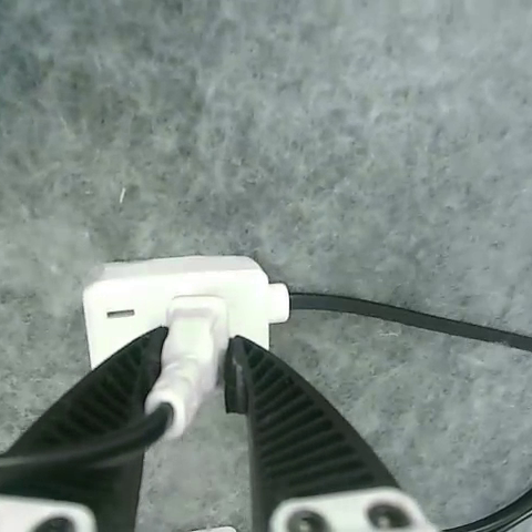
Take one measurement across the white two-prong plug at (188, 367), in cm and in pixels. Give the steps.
Real span ~ 1.5 cm
Edges: (160, 359), (219, 376)
Span in pixels = sqrt((219 - 160)**2 + (376 - 359)**2) = 61 px
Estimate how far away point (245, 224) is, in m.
0.141
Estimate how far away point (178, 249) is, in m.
0.141
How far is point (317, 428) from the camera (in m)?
0.094
